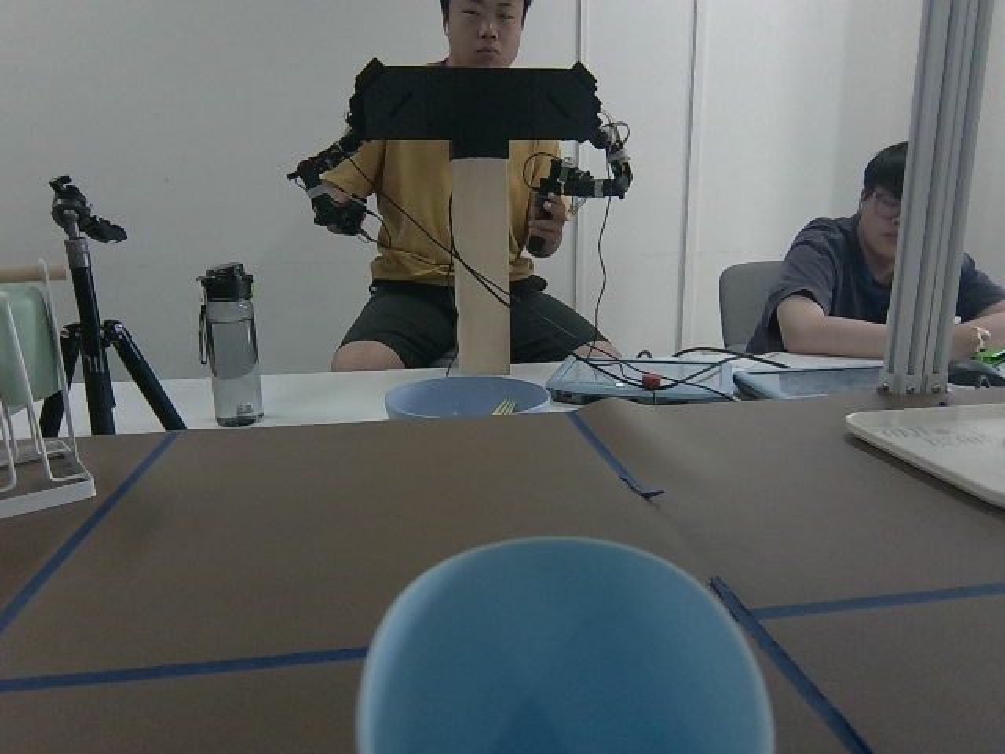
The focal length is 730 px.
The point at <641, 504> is 0.000 m above the table.
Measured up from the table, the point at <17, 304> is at 0.148 m.
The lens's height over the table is 0.228 m.
